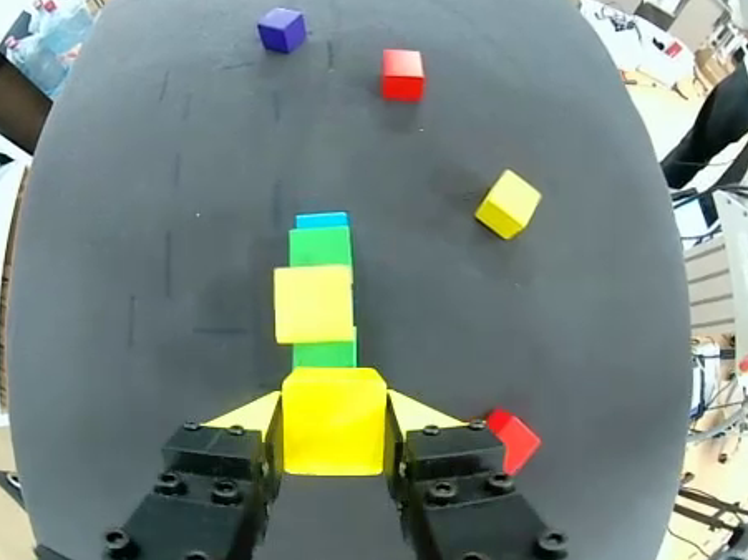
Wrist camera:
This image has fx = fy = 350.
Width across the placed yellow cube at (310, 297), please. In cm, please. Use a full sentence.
The breadth of the placed yellow cube at (310, 297) is about 3 cm.
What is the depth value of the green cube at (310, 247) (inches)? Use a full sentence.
From the lens, the green cube at (310, 247) is about 7 in away.
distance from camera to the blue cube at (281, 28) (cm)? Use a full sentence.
The z-distance from the camera to the blue cube at (281, 28) is 25 cm.
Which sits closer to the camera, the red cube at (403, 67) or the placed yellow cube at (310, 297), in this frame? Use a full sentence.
Comparing the red cube at (403, 67) and the placed yellow cube at (310, 297), the smaller distance from the camera belongs to the placed yellow cube.
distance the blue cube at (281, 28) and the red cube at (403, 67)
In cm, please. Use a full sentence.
Going straight from the blue cube at (281, 28) to the red cube at (403, 67) covers 11 cm.
